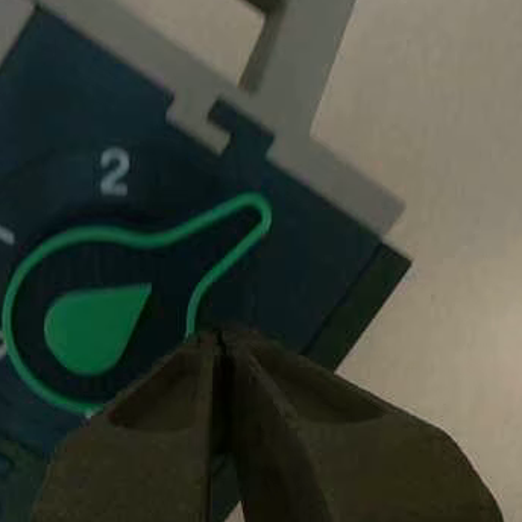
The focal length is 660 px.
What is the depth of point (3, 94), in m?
0.150
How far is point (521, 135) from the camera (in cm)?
24.8
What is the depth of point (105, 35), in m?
0.149
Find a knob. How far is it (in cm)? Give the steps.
Position in the image: (117, 310)
Endpoints: (15, 371), (214, 206)
Size in the image = sqrt((214 - 15)^2 + (371 - 206)^2) = 259 px
Physical size: about 5.9 cm
Distance from the camera = focal length * physical size / size in the image = 660 * 5.9 / 259 = 15.0 cm
